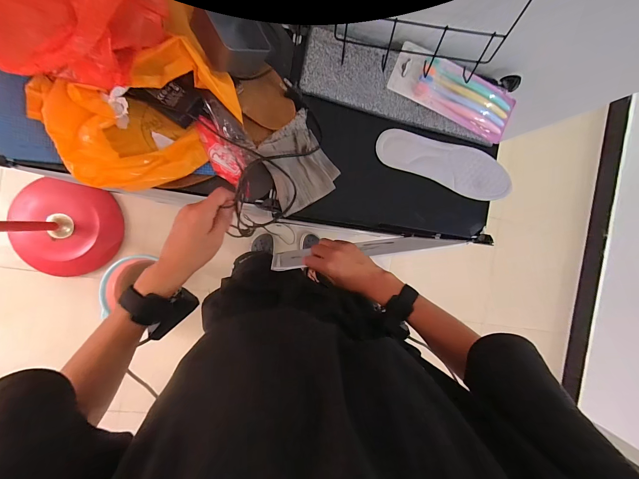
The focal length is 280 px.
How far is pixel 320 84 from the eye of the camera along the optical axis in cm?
47.6

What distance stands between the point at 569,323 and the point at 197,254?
7.630 ft

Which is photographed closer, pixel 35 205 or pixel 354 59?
pixel 354 59

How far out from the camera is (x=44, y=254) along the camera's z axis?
3.907 feet

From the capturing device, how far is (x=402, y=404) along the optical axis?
347mm

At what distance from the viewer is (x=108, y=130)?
0.424 m

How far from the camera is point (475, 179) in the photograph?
0.535m

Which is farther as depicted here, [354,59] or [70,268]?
[70,268]

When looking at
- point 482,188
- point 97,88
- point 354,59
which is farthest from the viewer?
point 482,188

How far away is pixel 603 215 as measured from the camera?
5.968 ft

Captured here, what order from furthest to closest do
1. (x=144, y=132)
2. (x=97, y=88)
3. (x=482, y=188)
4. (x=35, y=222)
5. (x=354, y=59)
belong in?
(x=35, y=222), (x=482, y=188), (x=354, y=59), (x=144, y=132), (x=97, y=88)

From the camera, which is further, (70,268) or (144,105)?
(70,268)

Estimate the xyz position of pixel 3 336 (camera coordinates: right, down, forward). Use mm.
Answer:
(-1470, 452, 1315)

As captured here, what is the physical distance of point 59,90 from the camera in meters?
0.377

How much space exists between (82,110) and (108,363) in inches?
13.04

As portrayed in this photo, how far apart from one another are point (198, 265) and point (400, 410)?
30.6cm

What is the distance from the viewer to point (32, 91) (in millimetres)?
383

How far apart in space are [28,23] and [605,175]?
278.6cm

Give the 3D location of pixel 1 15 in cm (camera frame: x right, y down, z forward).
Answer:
(-33.3, -23.5, 29.6)

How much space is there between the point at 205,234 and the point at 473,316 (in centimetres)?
181.0

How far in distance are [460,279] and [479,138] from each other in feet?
4.656

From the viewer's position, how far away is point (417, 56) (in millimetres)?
492

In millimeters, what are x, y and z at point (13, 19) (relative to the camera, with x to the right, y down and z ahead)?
(-326, -235, 302)
